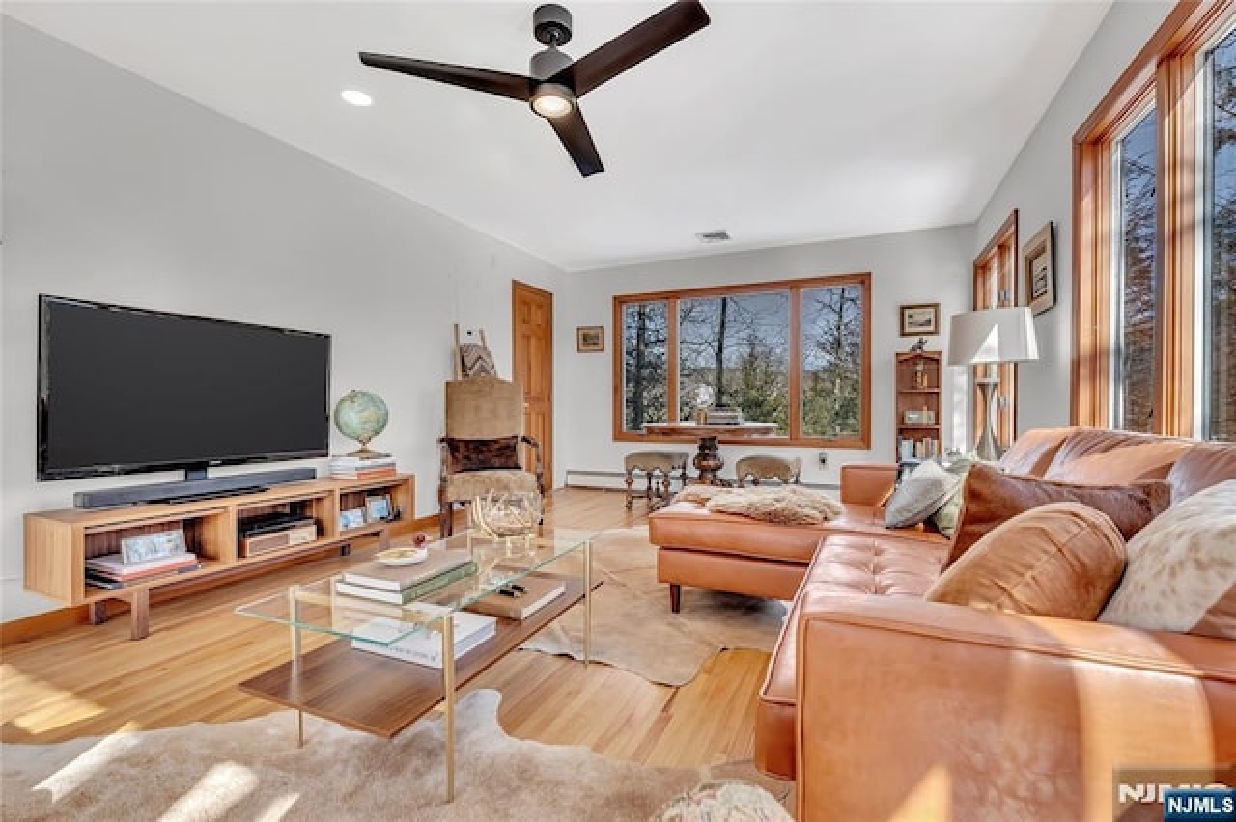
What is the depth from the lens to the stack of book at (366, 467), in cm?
343.0
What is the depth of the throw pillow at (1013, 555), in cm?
94.6
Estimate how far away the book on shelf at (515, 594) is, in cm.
193.8
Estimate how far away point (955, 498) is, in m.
2.205
